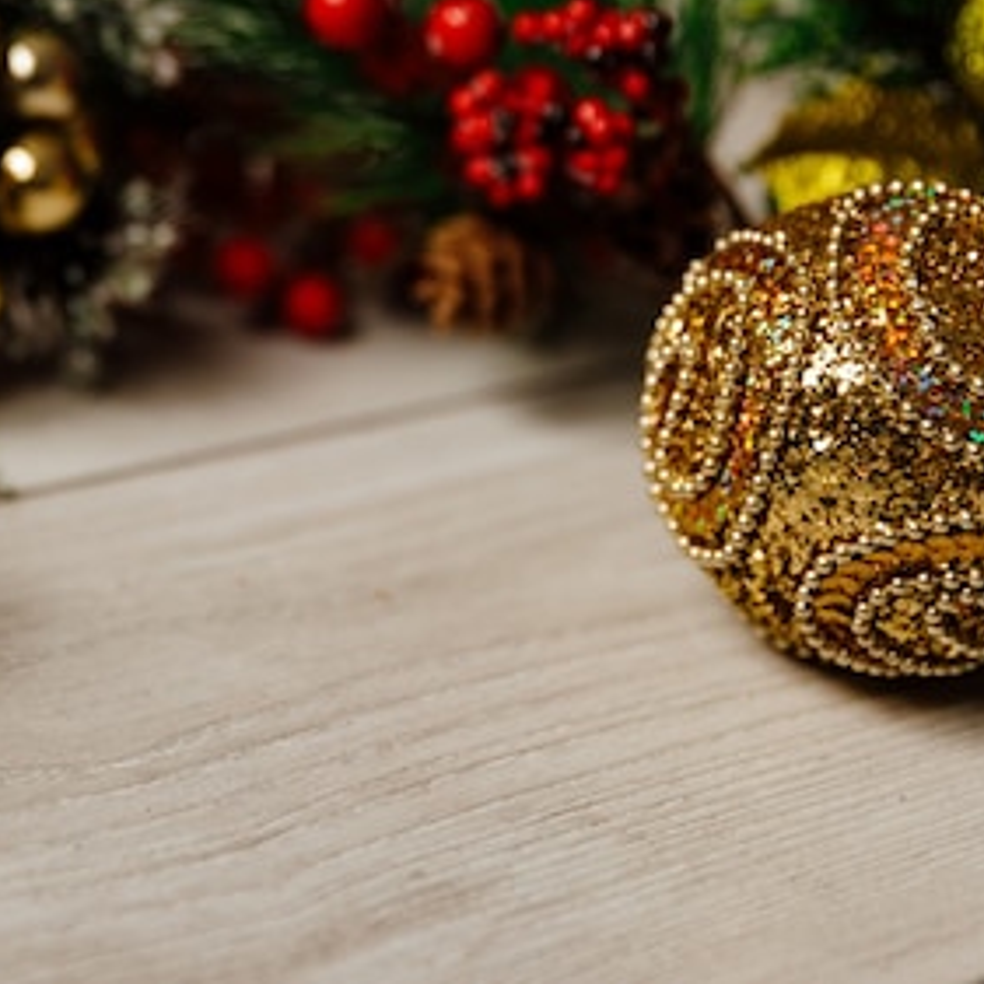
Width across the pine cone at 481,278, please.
2.8 centimetres.

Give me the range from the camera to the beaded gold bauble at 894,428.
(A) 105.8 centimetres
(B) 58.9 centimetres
B

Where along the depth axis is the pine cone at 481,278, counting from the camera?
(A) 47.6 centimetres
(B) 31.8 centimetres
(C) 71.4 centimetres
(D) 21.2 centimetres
C

